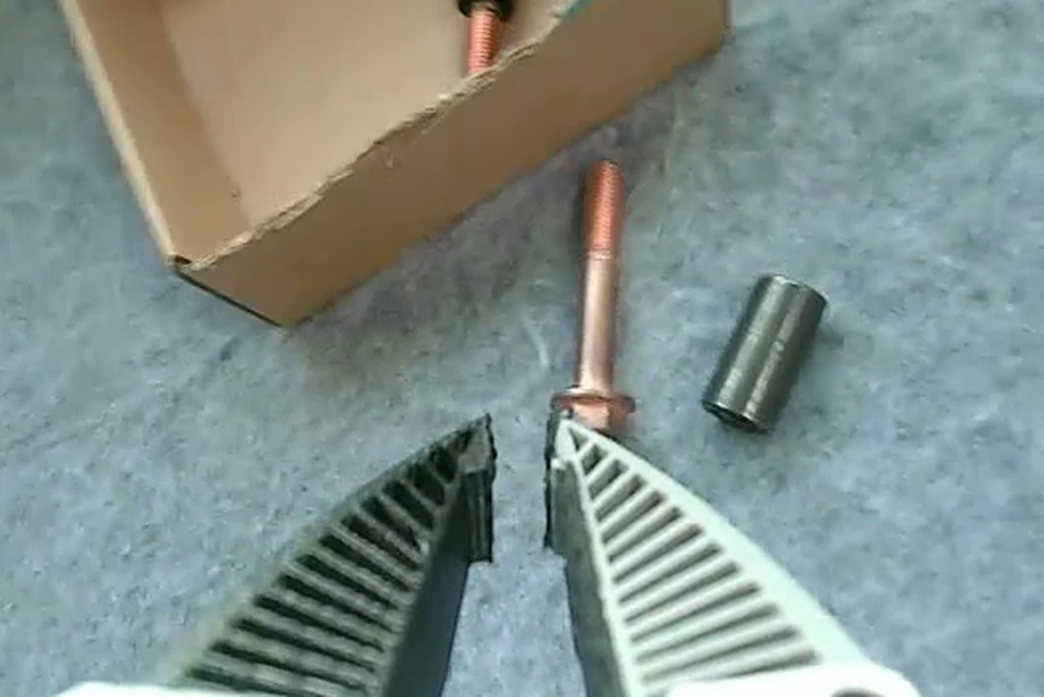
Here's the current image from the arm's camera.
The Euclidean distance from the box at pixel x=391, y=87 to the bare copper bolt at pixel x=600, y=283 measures 0.097 m.
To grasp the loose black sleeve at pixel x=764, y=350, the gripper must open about 0.016 m.
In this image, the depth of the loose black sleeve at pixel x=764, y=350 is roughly 0.198 m.
